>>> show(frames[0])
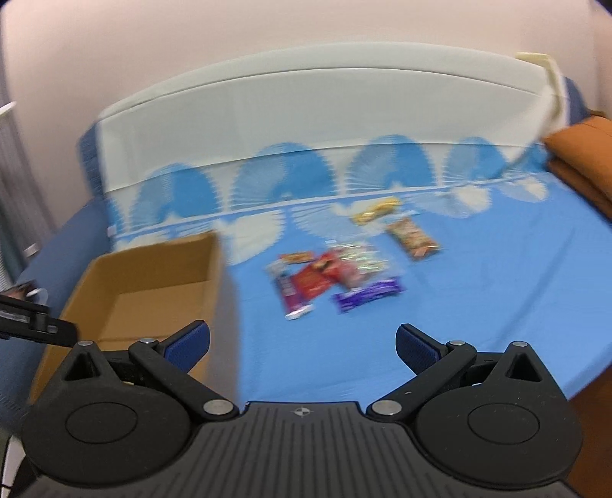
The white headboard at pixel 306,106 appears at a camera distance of 66.0 cm.
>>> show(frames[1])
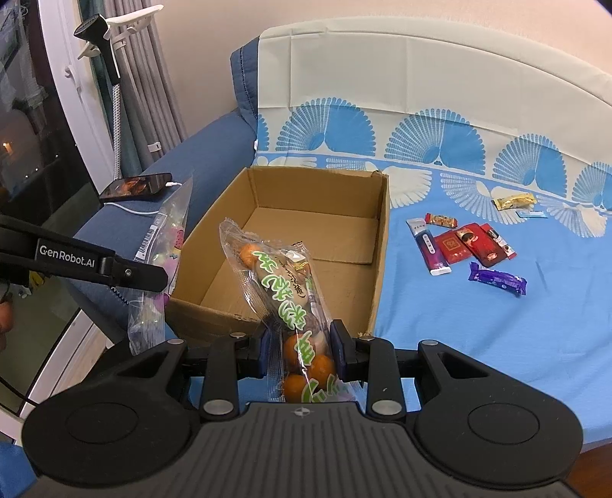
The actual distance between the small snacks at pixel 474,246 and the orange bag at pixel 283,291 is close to 51.5 cm.
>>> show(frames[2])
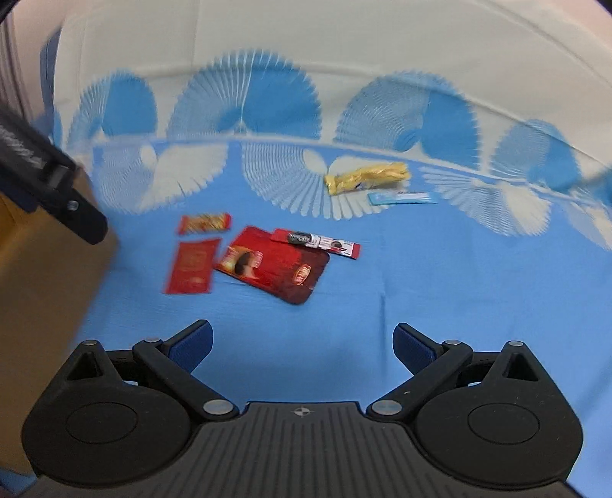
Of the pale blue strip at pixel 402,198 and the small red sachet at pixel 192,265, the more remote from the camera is the pale blue strip.
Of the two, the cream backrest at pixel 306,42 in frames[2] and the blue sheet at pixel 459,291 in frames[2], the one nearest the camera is the blue sheet.
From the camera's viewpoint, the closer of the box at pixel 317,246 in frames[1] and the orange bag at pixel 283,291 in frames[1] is the orange bag.
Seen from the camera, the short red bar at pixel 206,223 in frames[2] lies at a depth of 35.5 cm.
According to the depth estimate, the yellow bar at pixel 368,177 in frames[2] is 38.9 cm from the camera.
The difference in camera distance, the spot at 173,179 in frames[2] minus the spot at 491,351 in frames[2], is 19.0 cm.
